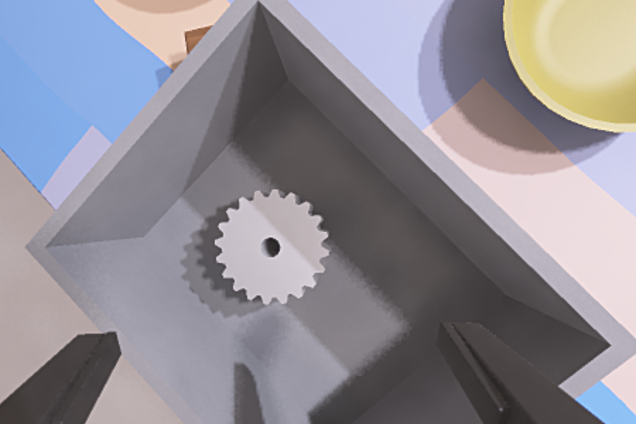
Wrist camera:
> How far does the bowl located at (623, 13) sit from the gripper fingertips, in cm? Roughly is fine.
About 19 cm
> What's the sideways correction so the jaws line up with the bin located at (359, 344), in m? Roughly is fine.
Right 0.04 m
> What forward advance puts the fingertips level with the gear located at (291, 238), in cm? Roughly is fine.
About 7 cm
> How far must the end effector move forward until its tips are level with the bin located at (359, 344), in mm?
About 67 mm
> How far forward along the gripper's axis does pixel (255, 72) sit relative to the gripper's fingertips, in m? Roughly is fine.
About 0.09 m
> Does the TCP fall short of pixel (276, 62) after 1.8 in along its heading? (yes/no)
Yes
